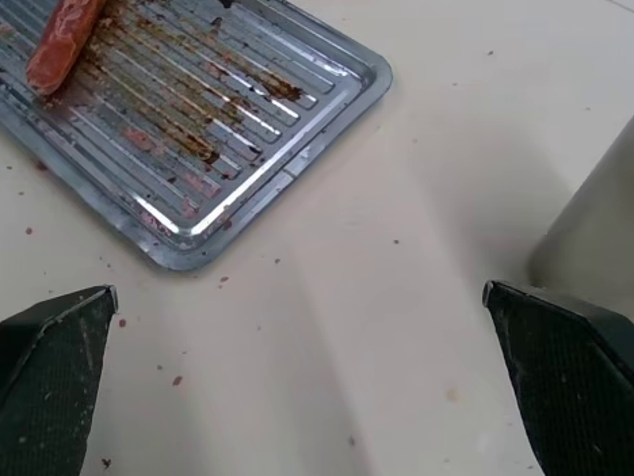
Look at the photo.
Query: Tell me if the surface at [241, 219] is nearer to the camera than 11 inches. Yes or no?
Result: yes
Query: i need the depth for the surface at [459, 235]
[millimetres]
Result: I'd say 233 millimetres.
